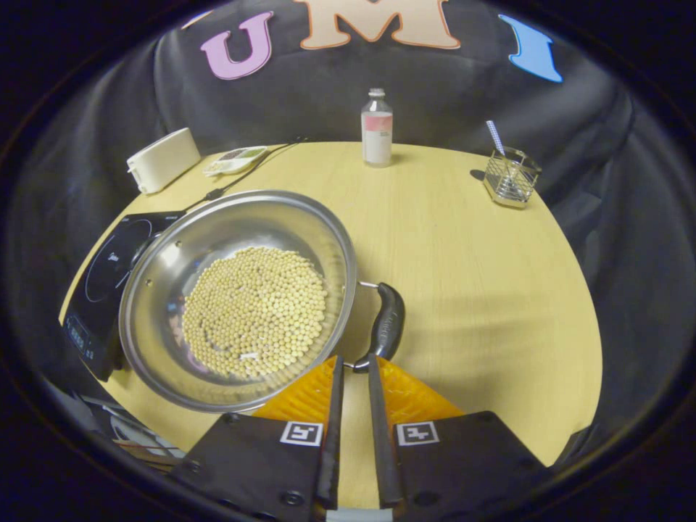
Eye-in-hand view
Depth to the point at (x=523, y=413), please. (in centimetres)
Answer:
13.5
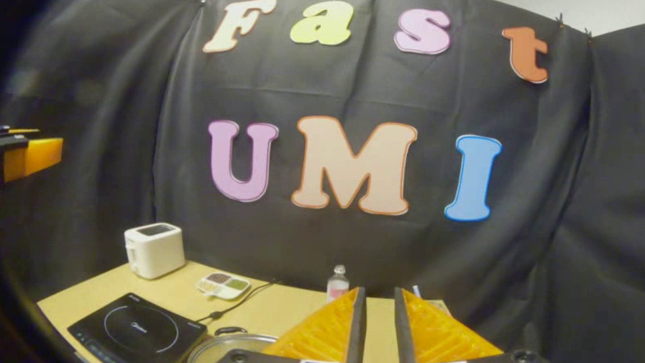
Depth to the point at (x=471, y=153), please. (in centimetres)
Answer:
71.7
